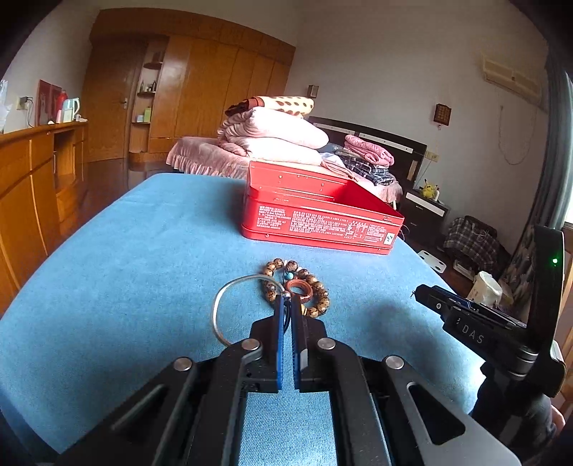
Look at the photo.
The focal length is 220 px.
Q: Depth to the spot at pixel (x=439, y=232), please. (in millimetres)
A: The spot at pixel (x=439, y=232) sits about 1971 millimetres away.
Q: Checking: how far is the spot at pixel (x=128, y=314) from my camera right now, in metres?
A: About 0.138 metres.
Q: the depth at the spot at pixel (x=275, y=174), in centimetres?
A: Estimated at 47.1 centimetres.
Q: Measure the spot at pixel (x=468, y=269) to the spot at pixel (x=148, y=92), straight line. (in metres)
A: It comes to 4.614 metres.
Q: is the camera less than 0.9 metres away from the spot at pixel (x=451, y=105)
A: no
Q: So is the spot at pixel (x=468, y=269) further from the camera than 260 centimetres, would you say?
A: no
